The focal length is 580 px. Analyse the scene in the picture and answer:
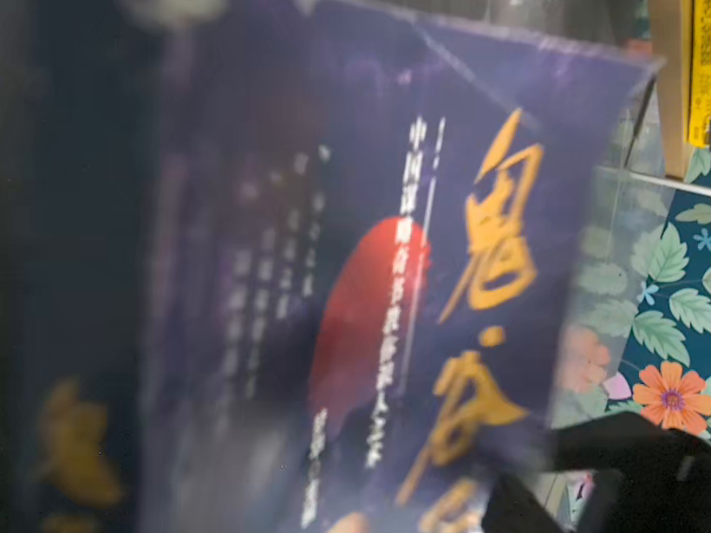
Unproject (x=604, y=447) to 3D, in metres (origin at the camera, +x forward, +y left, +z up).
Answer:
(0.203, -0.077, -0.052)

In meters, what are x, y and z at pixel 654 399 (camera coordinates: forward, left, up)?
(0.848, -0.390, -0.158)

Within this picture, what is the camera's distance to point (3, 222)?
6.9cm

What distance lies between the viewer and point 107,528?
6.9 centimetres

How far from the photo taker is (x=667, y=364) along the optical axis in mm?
850

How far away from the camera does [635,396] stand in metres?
0.860

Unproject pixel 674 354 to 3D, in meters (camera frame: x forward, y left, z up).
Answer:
(0.847, -0.419, -0.103)

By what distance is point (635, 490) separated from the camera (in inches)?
8.23

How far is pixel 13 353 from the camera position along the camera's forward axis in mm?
77

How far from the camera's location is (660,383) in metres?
0.848

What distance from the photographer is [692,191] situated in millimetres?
864

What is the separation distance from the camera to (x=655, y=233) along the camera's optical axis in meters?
0.664
